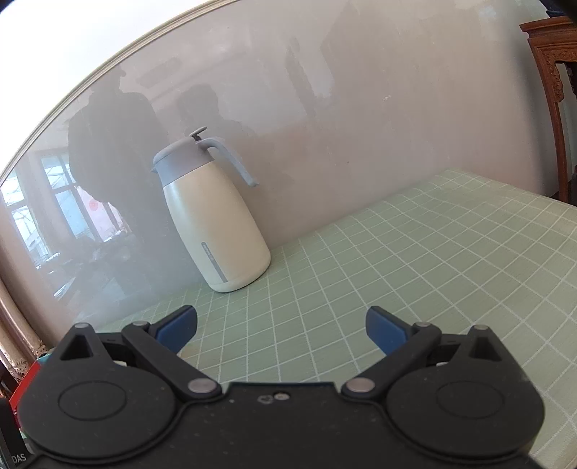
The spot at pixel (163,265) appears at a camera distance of 567 mm.
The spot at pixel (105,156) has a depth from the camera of 477 mm.
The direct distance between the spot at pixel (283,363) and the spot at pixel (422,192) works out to 413 mm.
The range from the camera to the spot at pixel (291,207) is 543 mm.
